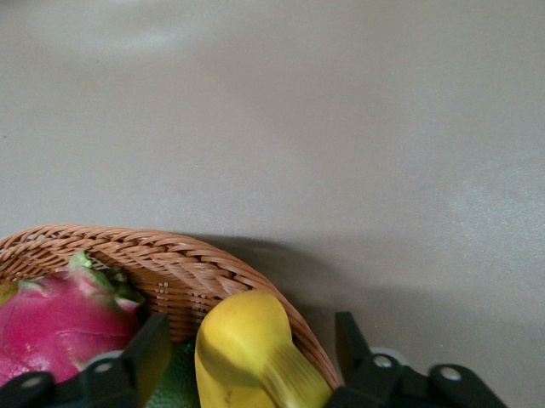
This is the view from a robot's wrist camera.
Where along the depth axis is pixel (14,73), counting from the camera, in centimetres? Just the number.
37.1
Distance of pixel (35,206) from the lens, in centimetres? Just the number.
33.9
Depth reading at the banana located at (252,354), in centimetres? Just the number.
11.8
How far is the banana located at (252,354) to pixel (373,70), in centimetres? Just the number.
20.3
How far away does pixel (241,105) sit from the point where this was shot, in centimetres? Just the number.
26.6
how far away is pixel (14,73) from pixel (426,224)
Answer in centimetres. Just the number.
45.3
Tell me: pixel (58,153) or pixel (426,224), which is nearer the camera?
pixel (426,224)
